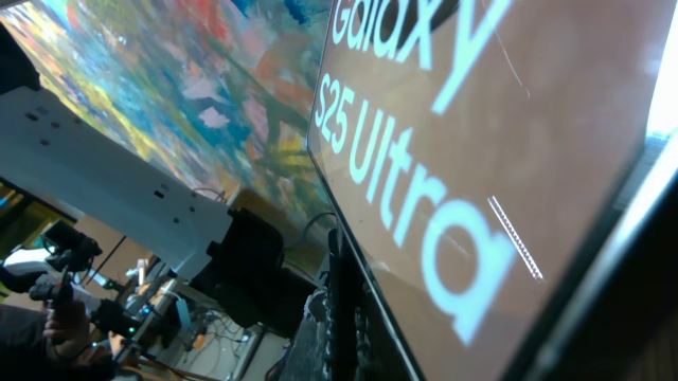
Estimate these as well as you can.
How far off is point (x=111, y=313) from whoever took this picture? 1.152 meters, roughly.
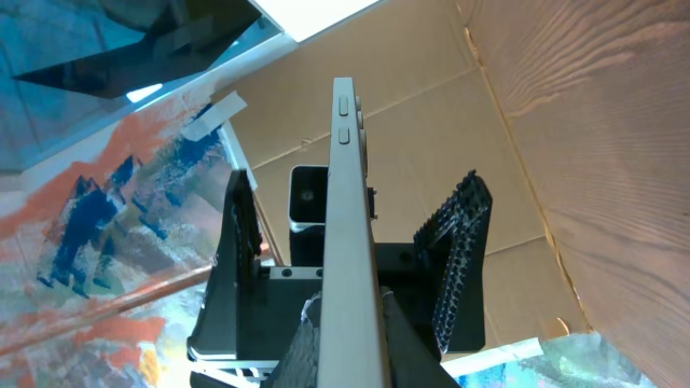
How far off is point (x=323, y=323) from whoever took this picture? 0.068 meters, roughly.
